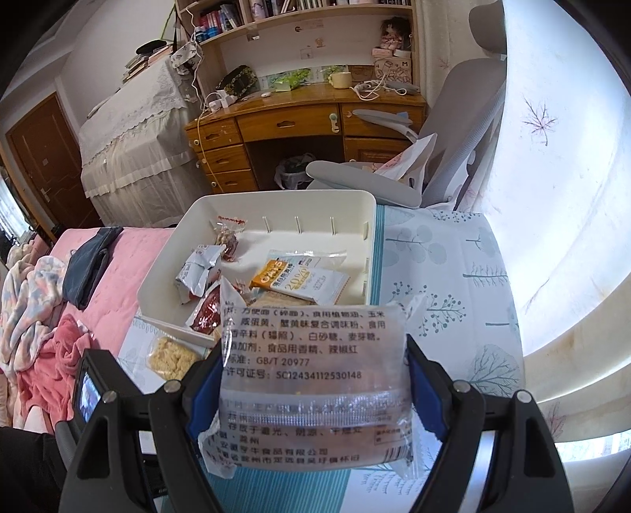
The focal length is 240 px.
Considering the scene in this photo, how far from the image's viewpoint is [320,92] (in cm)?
87.3

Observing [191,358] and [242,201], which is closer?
[191,358]

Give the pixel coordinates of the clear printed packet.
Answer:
[312, 379]

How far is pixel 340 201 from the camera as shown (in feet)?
1.14

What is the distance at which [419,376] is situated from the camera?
3.16 inches

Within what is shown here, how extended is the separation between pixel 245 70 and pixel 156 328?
149.1 cm

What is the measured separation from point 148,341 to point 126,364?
0.229ft

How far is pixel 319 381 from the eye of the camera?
8.3 cm

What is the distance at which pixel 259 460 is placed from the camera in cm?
7.0

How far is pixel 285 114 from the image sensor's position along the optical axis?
2.853 feet

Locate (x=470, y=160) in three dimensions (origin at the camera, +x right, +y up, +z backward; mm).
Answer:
(412, 299, -501)

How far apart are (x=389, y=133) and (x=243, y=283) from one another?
2.772ft

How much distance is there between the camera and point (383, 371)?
0.281ft

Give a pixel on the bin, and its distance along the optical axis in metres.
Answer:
[166, 268], 0.330 metres

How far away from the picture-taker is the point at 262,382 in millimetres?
82

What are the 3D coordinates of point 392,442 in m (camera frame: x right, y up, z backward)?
(0.030, -0.066, -0.074)

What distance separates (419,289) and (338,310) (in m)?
0.26

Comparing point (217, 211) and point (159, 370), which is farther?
point (217, 211)

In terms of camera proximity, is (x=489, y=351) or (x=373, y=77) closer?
(x=489, y=351)
